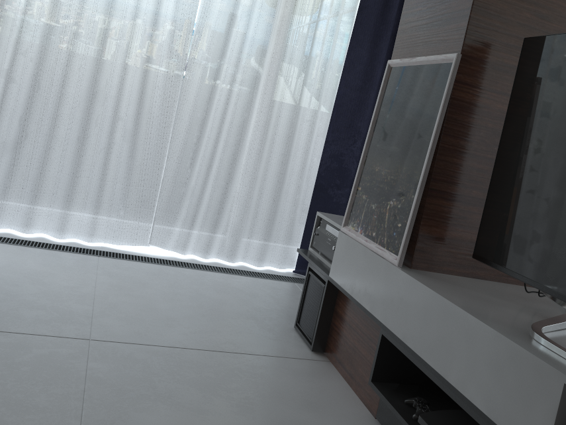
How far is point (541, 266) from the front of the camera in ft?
5.10

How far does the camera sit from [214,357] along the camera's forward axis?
217 centimetres

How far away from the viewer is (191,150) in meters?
3.28

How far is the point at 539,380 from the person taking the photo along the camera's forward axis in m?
1.24

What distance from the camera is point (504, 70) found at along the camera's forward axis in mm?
1849

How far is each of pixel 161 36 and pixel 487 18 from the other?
6.34 feet

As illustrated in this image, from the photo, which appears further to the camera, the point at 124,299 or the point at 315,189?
the point at 315,189

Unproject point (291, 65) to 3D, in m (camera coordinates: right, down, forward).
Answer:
(0.05, -0.87, 3.40)

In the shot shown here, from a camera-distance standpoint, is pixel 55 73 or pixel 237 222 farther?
pixel 237 222

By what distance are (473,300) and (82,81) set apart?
93.0 inches

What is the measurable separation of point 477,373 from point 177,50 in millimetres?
2402

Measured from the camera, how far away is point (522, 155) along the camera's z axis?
5.51 ft

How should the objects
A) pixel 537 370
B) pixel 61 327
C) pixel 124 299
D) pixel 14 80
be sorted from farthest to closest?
1. pixel 14 80
2. pixel 124 299
3. pixel 61 327
4. pixel 537 370

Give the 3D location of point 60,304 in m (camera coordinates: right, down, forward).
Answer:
(-0.86, 0.35, 2.34)

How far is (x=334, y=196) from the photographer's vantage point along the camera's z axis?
3.57 metres

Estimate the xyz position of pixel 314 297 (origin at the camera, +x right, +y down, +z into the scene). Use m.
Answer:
(0.13, 0.35, 2.49)

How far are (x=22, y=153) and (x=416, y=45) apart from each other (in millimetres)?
2105

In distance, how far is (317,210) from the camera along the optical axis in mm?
3582

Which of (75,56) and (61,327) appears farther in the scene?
(75,56)

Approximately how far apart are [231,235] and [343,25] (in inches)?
55.9

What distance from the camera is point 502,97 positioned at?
1.87 m

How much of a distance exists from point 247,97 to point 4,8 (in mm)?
1307

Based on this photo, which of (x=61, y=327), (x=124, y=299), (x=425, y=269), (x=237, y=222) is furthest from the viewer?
(x=237, y=222)
